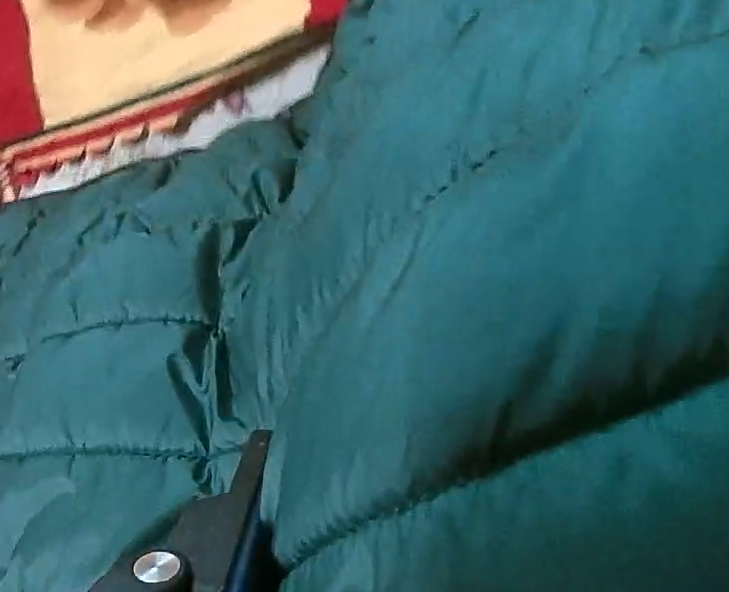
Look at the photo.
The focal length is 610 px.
What's the camera depth reading for point column 49, row 62? Use a full sentence. The distance between the lens and point column 49, row 62 is 45.5 cm.
Point column 49, row 62 from point column 17, row 83, distance? Use a full sentence. The vector from point column 49, row 62 to point column 17, row 83 has a length of 4.3 cm.
Is point column 173, row 573 more remote from the camera than point column 19, row 157? Return a boolean. false
